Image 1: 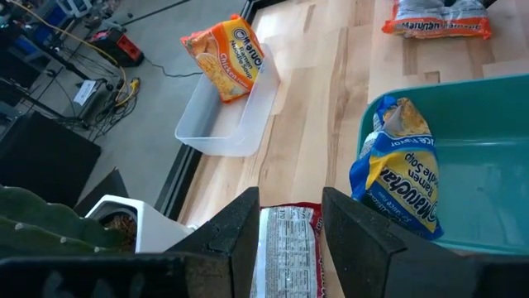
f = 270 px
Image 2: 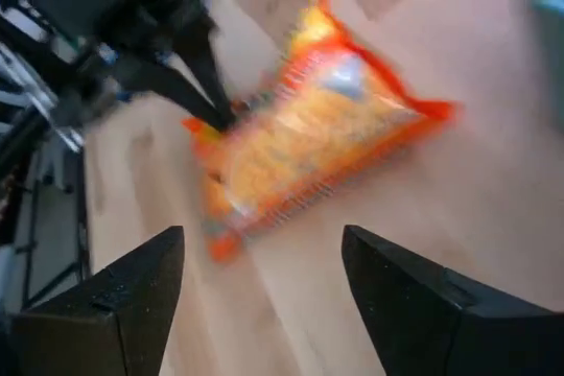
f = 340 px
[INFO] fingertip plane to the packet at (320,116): 8 cm
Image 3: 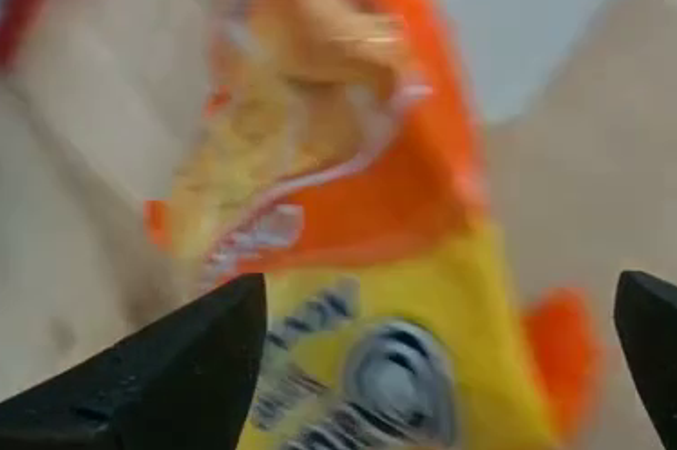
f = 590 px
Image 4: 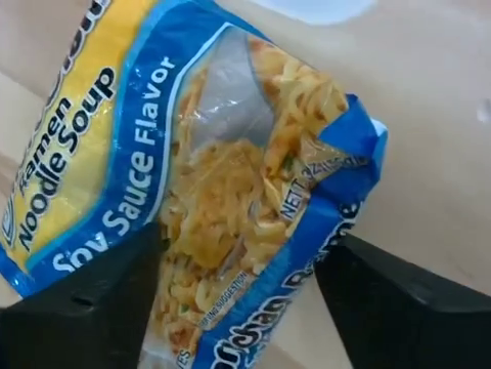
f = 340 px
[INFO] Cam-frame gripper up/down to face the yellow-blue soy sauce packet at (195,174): up
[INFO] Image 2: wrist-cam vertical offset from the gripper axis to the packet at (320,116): up by 3 cm
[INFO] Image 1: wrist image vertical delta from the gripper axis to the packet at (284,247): down by 14 cm
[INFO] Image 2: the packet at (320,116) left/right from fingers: right by 3 cm
